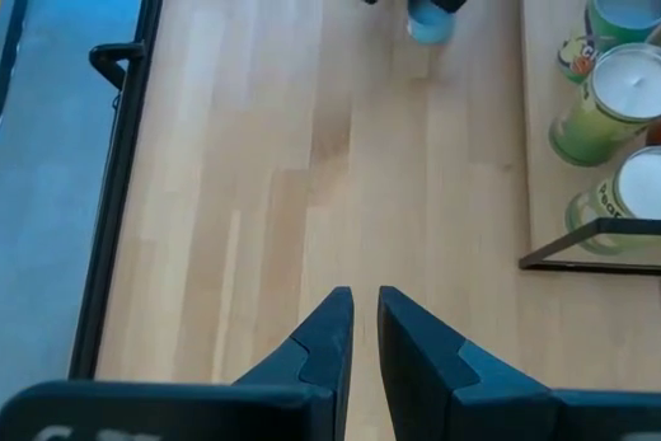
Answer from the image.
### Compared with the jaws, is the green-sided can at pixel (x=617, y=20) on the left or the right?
Right

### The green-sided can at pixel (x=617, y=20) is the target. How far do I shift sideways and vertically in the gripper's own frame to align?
24.5 centimetres right; 10.8 centimetres up

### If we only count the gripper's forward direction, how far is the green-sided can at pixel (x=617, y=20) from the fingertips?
Approximately 30.4 centimetres

